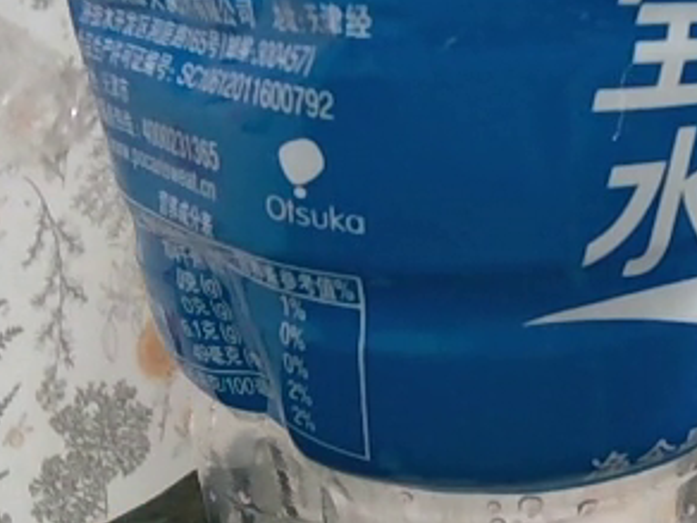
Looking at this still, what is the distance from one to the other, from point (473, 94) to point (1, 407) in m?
0.472

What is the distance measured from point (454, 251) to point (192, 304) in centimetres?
2.4

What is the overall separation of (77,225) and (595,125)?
1.532 ft

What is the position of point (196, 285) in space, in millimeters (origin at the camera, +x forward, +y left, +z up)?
(73, 11, -2)

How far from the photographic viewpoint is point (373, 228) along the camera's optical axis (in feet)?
0.201

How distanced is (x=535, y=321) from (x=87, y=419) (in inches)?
16.87

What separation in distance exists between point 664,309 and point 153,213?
0.127 feet

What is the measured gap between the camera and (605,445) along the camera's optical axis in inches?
2.56

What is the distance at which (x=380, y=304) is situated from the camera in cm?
6.3

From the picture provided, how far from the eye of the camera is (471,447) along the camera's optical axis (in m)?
0.065

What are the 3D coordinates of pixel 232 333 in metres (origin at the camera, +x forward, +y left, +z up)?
(0.072, 0.009, -0.006)

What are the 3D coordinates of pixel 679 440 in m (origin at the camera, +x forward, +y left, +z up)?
(0.068, -0.025, -0.014)

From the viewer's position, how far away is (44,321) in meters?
0.491

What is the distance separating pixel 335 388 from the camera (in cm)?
6.7

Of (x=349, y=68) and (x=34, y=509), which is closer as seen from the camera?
(x=349, y=68)

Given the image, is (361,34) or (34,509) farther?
(34,509)

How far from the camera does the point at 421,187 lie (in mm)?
59

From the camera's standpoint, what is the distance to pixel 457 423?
0.212ft

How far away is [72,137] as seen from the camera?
519 mm
